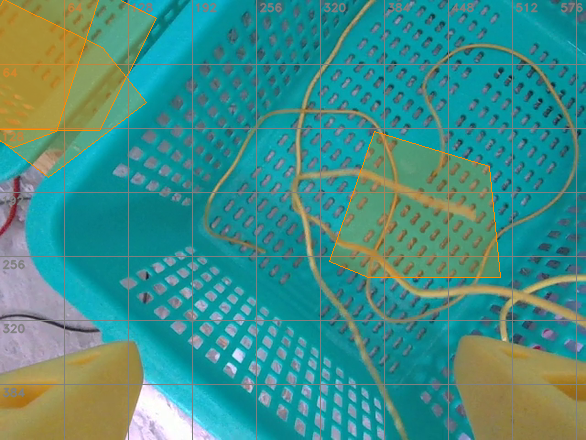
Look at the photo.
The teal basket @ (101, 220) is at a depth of 0.17 meters.
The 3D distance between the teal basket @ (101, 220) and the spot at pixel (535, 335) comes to 0.24 meters.
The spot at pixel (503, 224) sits 0.25 meters from the camera.
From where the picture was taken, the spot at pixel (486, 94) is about 0.25 meters away.
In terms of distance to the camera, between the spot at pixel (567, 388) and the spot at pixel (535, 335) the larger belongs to the spot at pixel (535, 335).
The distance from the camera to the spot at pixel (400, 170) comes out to 0.25 meters.
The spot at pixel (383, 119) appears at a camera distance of 0.25 meters.
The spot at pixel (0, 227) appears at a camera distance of 0.25 meters.
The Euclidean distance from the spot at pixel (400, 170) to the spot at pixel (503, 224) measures 0.08 meters.
